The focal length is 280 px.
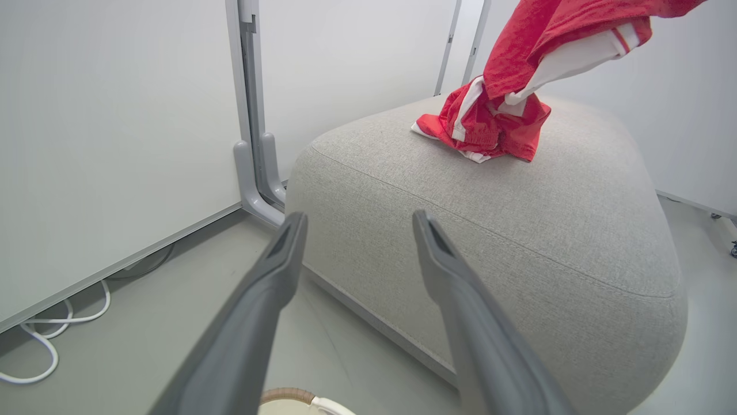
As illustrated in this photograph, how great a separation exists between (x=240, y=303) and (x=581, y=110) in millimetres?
988

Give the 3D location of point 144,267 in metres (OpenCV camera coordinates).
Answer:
(-0.511, 0.155, 0.621)

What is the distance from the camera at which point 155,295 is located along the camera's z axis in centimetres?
57.0

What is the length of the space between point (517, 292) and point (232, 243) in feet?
2.17

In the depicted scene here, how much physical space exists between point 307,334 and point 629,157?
0.70m

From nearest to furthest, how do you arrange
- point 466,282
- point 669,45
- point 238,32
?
1. point 466,282
2. point 238,32
3. point 669,45

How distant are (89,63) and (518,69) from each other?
587 millimetres

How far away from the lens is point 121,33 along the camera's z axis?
409 millimetres

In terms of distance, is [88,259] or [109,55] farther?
[88,259]

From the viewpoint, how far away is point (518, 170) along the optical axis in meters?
0.39

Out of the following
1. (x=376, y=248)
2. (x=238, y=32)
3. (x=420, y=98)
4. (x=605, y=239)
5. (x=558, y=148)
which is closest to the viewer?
(x=605, y=239)

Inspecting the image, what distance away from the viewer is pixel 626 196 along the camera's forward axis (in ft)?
1.22

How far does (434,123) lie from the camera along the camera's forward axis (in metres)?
0.44

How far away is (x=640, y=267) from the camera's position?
27.5cm

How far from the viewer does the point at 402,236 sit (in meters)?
0.36

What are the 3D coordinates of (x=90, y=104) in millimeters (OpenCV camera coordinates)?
(-430, -146, 410)

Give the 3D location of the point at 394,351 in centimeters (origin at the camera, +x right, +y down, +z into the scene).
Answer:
(4.8, 28.9, 53.1)

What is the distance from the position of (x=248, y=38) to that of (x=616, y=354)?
76.8cm

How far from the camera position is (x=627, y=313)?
0.842 ft

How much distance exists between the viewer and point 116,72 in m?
0.42

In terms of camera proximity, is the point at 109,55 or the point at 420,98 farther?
the point at 420,98

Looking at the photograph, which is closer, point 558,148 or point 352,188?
point 352,188

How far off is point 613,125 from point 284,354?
94.6cm
